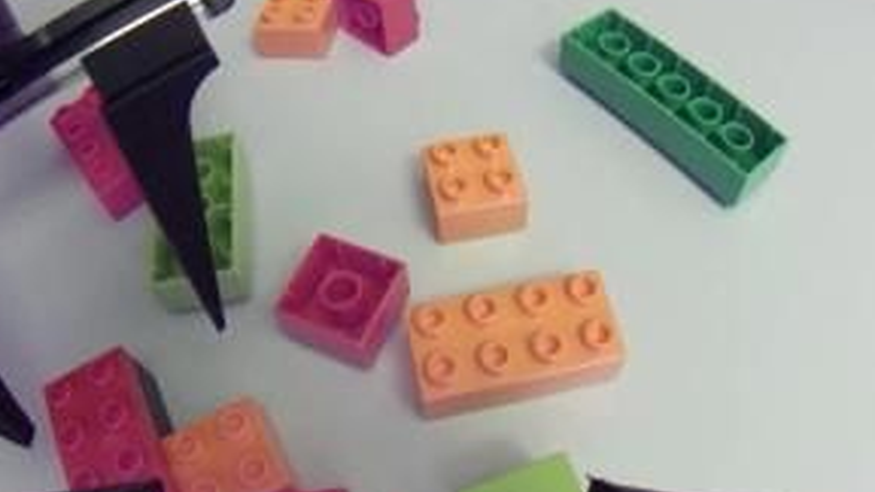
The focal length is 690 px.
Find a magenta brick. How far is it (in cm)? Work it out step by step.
Pixel: (338, 308)
Opposite edges: (294, 273), (394, 324)
Span in the image = √((394 − 294)² + (324 − 273)²) = 112 px
Physical span ≈ 3.7 cm
Distance from the camera = focal length × physical span ÷ span in the image = 690 × 3.7 ÷ 112 = 22.8 cm
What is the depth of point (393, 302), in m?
0.218
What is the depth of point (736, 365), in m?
0.210
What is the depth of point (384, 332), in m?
0.219
